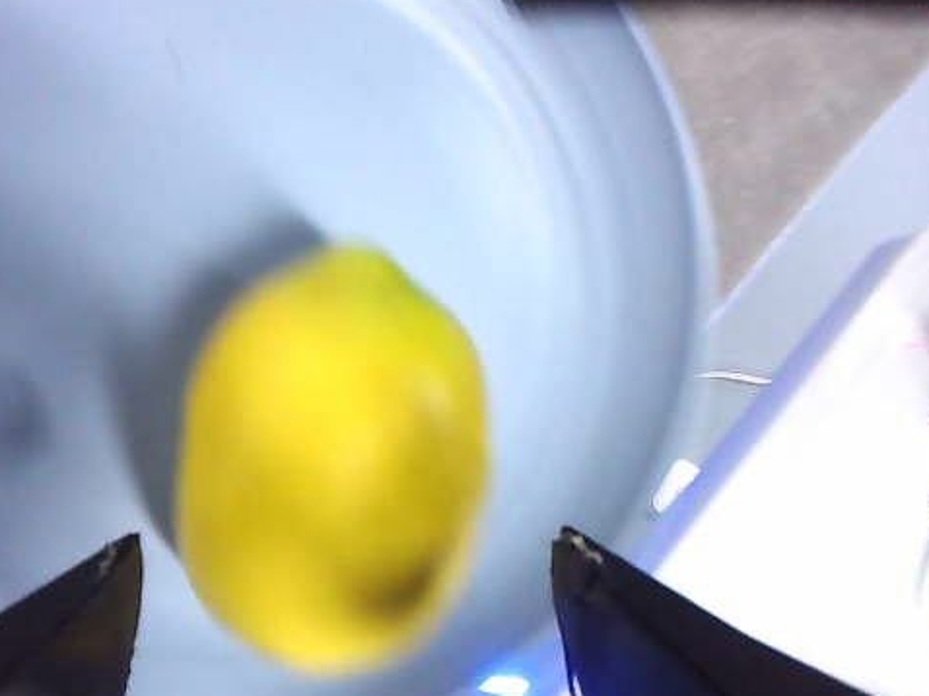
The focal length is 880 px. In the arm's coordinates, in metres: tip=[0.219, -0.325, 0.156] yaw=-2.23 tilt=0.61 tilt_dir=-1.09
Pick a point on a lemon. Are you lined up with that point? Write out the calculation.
Lemon: at (317, 535)
Going straight down, the gripper lands at: (272, 557)
Gap right in the picture ~ 0.009 m
Gap up in the picture ~ 0.005 m
Picture right, in the arm's axes = (cos(yaw), sin(yaw)) = (cos(-2.23), sin(-2.23)) = (-0.612, -0.790)
Picture up, in the arm's axes = (-sin(yaw), cos(yaw)) = (0.790, -0.612)
Move = gap right * picture right + gap up * picture up = 0.009 * (-0.612, -0.790) + 0.005 * (0.790, -0.612) = (-0.002, -0.010) m
Target = tip + move = (0.219, -0.325) + (-0.002, -0.010) = (0.217, -0.335) m
Length of the move = sqrt((-0.002)**2 + (-0.010)**2) = 0.010 m
Lined up (within 0.02 m)? 0.010 < 0.02, so yes
